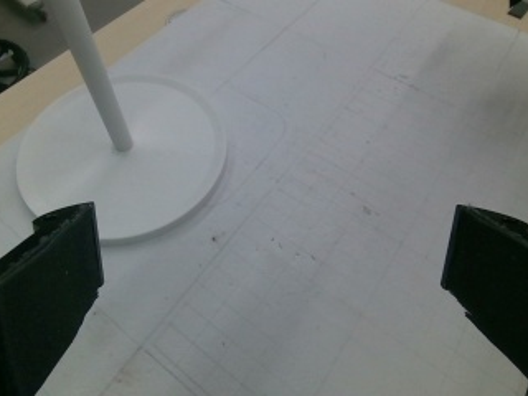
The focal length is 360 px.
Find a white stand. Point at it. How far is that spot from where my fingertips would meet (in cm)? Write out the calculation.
Where the fingertips would meet: pixel (266, 221), depth ≈ 11.4 cm
White stand: pixel (147, 183), depth ≈ 33.8 cm
Forward = object depth − fingertip depth = 33.8 − 11.4 = 22.4 cm
Right of the fingertips ≈ -9.3 cm
Down from the fingertips ≈ -2.1 cm
Distance = √(forward² + right² + down²) = √(22.4² + (-9.3)² + (-2.1)²) = 24.3 cm
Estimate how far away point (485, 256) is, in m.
0.082
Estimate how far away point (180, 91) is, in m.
0.400
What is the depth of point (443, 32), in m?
0.478
